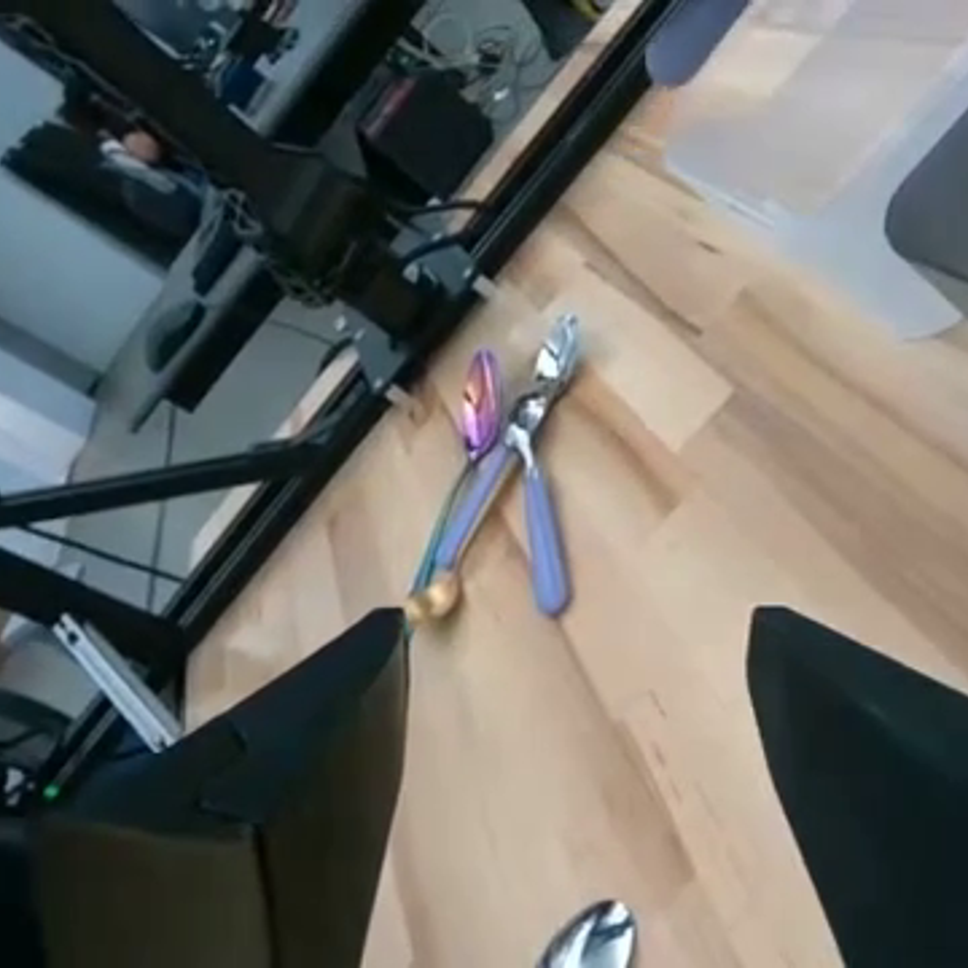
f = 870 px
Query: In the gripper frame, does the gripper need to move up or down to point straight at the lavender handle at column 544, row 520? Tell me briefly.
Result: Shift down.
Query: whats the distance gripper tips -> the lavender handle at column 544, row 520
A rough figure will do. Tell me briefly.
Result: approx 35 cm
